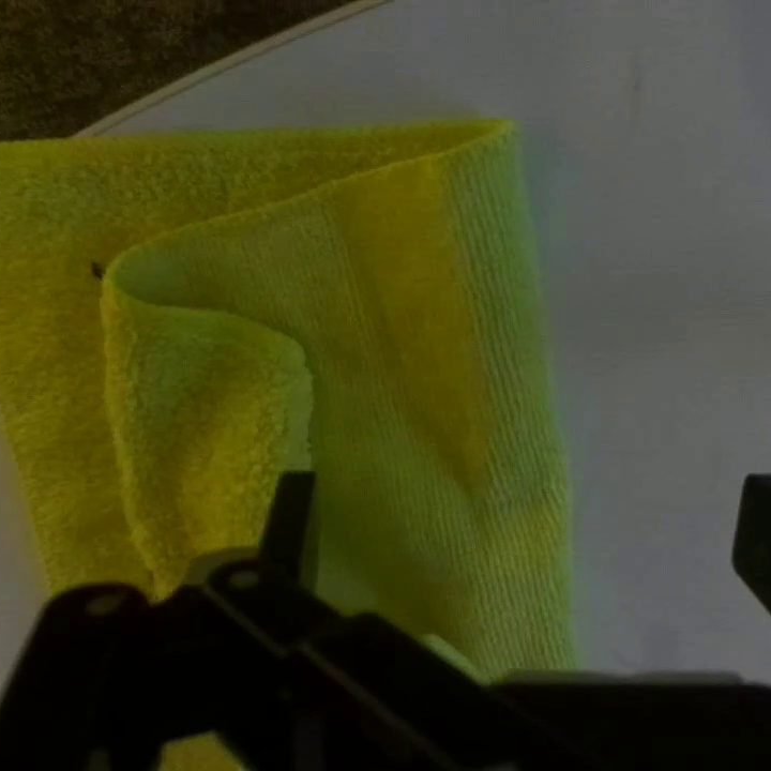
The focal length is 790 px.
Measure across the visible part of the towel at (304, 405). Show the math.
Actual size ≈ 15.9 cm
Edge pixels: (3, 423), (550, 392)
Size in the image = √((550 - 3)² + (423 - 392)²) = 548 px
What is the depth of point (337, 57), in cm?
18.8
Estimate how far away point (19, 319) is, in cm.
21.9
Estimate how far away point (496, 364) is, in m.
0.193
